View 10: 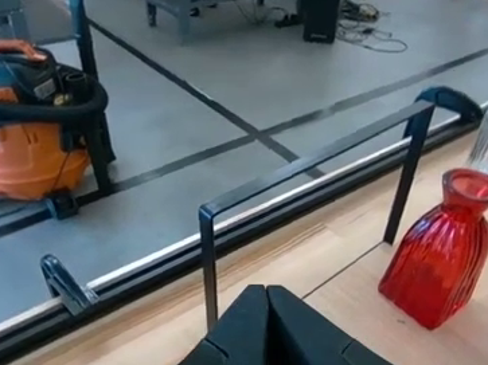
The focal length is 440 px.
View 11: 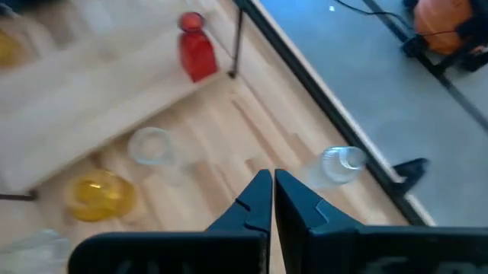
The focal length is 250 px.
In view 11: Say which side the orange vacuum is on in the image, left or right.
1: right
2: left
1
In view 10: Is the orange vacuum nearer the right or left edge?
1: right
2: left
2
